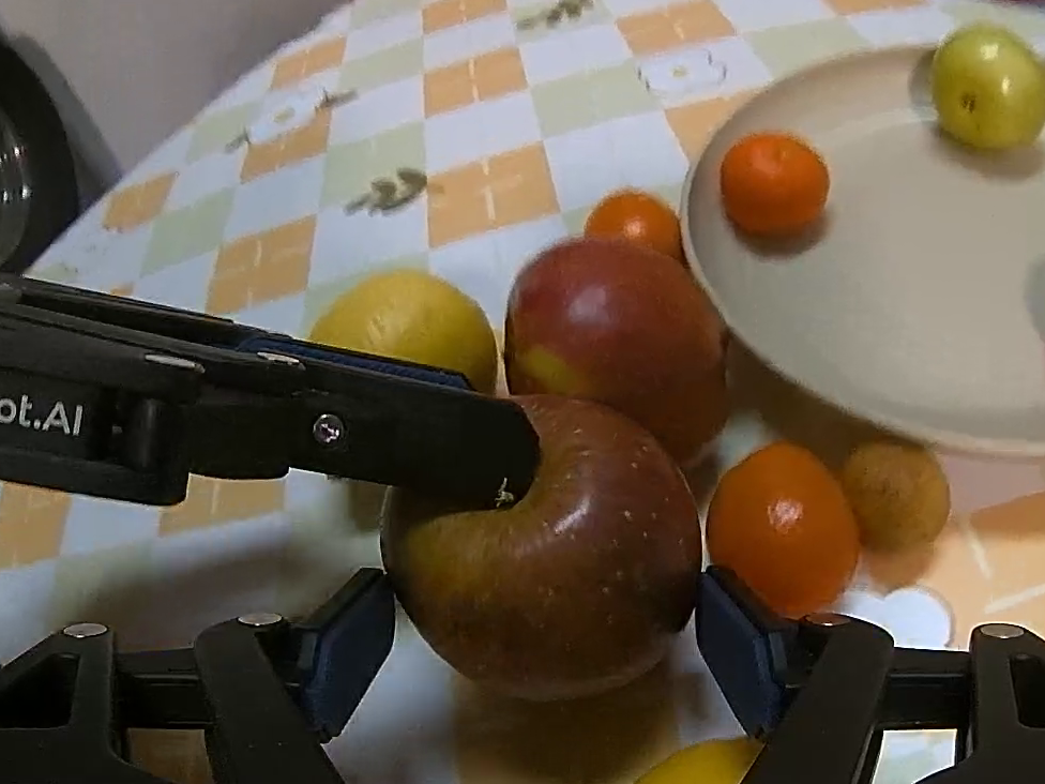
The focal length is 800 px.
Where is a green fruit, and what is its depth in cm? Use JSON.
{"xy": [988, 76], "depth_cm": 23.3}
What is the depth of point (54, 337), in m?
0.086
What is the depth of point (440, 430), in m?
0.127
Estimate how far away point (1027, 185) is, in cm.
24.4
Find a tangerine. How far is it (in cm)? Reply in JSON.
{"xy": [781, 522], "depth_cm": 16.9}
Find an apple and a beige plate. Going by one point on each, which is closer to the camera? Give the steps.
Apple: pixel (560, 593), depth ≈ 12.3 cm
Beige plate: pixel (917, 304), depth ≈ 22.9 cm
Compare the depths: 12.3 < 22.9
Closer to the camera: apple
